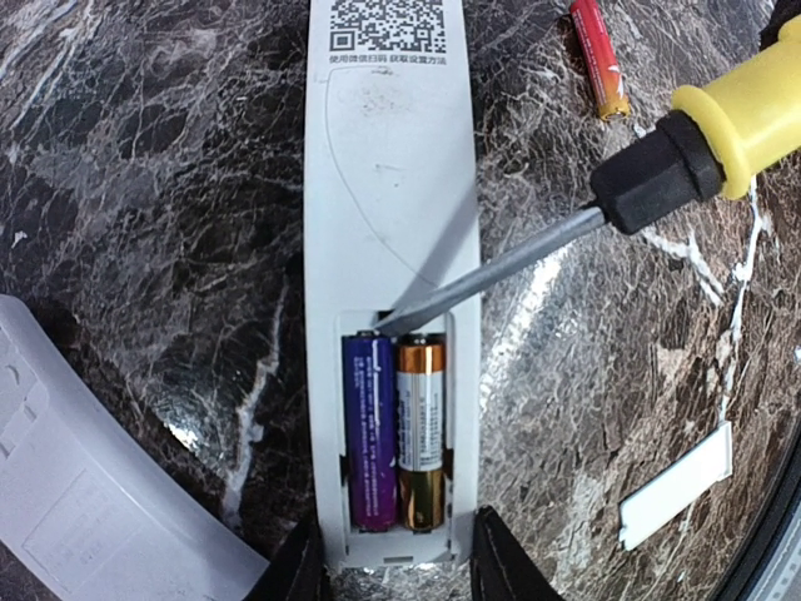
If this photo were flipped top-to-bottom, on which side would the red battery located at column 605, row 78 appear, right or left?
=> right
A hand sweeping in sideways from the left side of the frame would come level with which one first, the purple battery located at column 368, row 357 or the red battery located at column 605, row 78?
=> the purple battery
